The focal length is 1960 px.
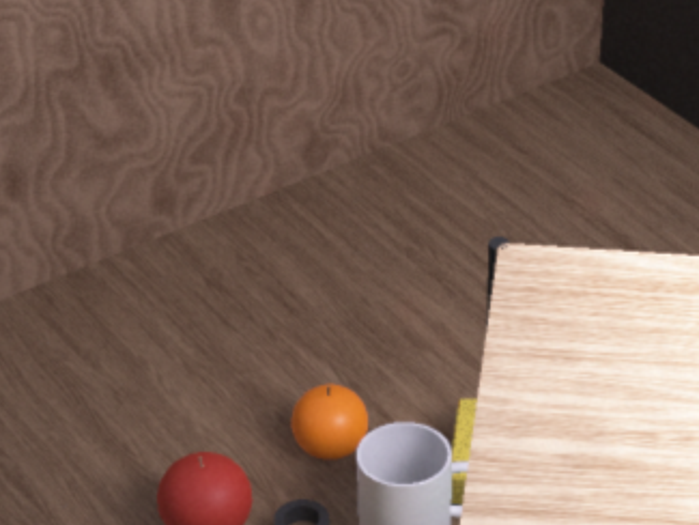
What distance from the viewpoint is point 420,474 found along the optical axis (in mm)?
1736

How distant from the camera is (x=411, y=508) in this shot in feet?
5.440

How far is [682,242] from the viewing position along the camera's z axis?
6.751ft

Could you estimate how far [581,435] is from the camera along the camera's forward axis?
3.062ft

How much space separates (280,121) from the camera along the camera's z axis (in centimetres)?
210.3
